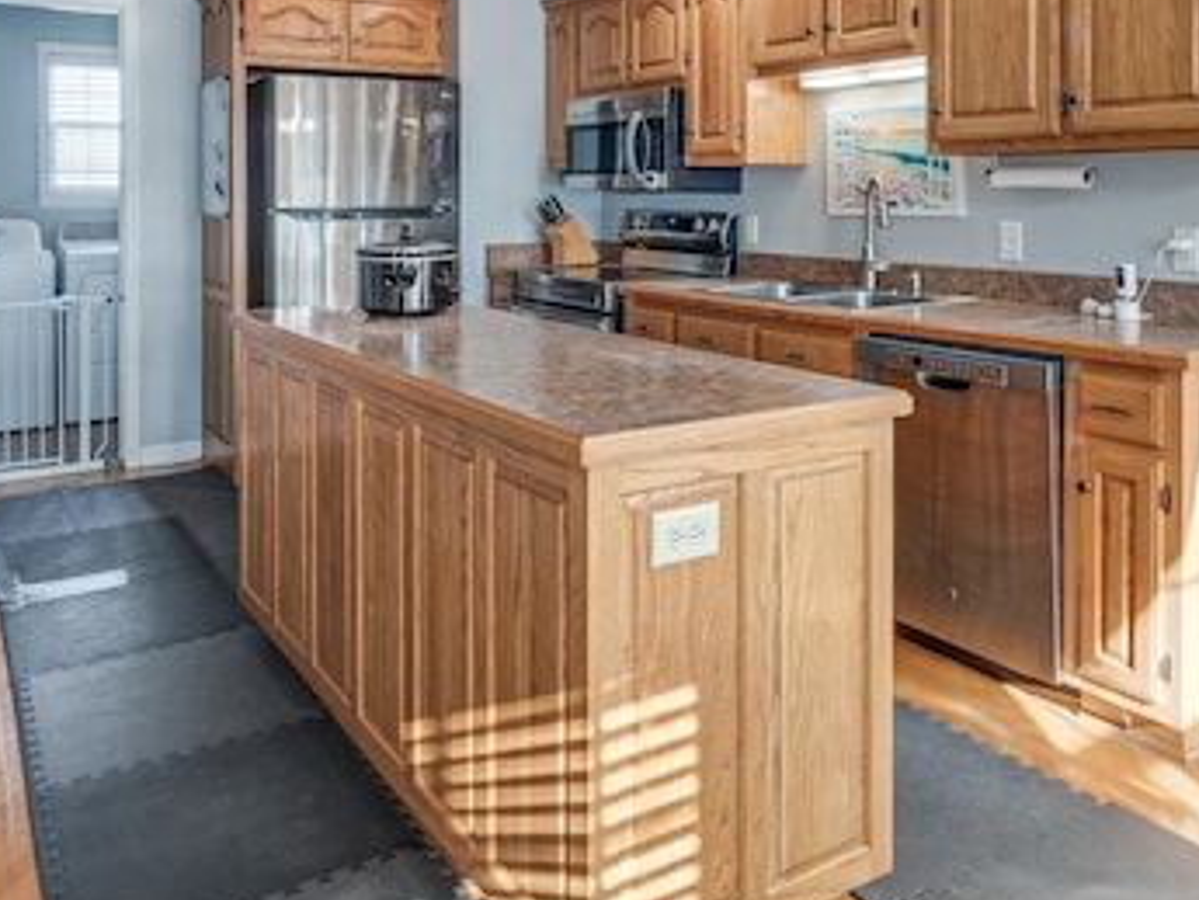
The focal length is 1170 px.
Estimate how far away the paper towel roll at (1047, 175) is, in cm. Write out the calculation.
Opposite edges: (984, 177), (1096, 178)
True size ≈ 34.5 cm
Size in pixels = √((1096 − 984)² + (178 − 177)²) = 112 px
Distance from the camera = focal length × true size ÷ size in pixels = 1170 × 34.5 ÷ 112 = 360.4 cm
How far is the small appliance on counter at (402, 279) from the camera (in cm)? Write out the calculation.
Opposite edges: (357, 279), (459, 279)
True size ≈ 27.8 cm
Size in pixels = 459 − 357 = 102 px
Distance from the camera = focal length × true size ÷ size in pixels = 1170 × 27.8 ÷ 102 = 318.9 cm
